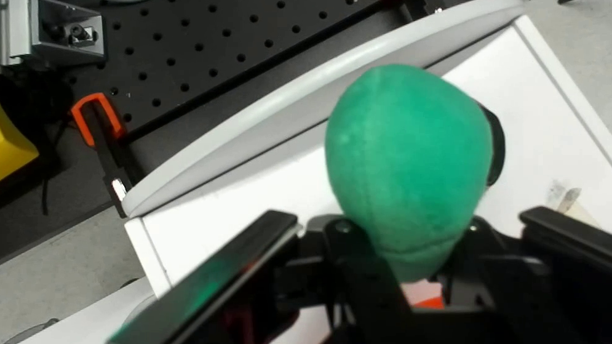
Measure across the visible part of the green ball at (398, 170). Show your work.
Real size ~ 5.0 cm
Opposite edges: (363, 227), (452, 85)
Apparent size = sqrt((452 - 363)**2 + (227 - 85)**2) = 168 px
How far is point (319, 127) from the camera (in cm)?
25.4
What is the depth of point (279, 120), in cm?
21.7
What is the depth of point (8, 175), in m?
0.335
